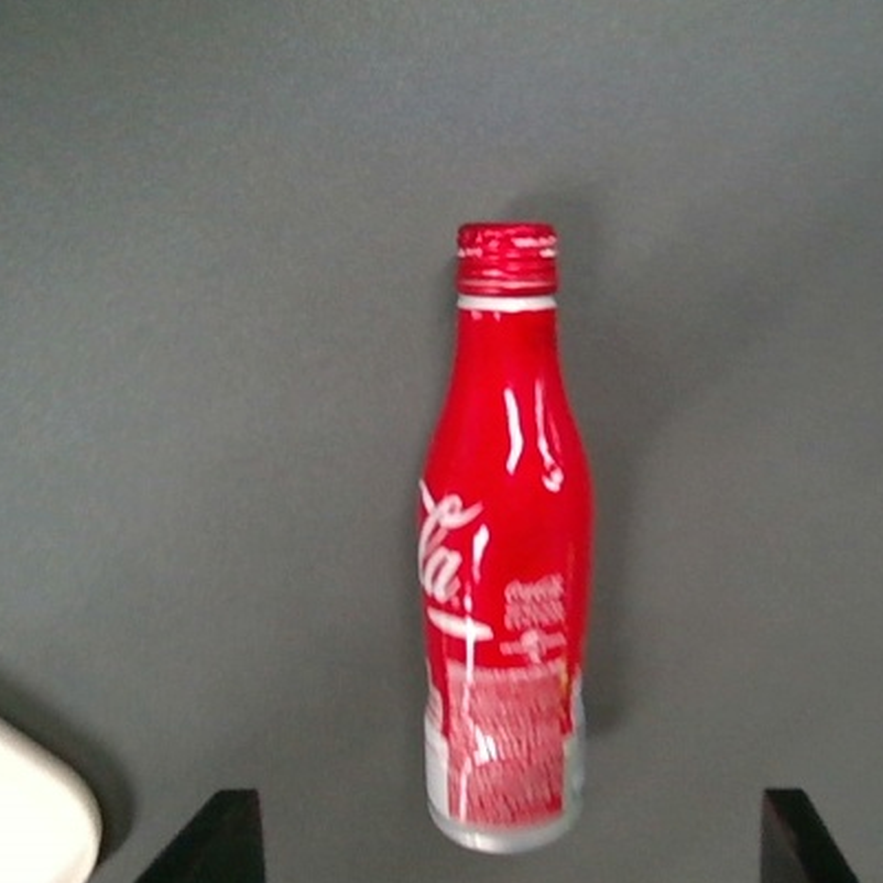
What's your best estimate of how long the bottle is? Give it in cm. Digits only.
18.4
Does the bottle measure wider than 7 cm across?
nope
